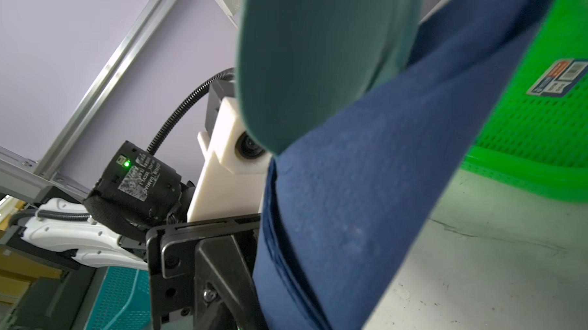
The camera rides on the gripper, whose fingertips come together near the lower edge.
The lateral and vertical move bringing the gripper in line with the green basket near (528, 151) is 30.6 cm right and 0.8 cm up.
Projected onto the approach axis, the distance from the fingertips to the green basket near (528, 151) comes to 18.3 cm.
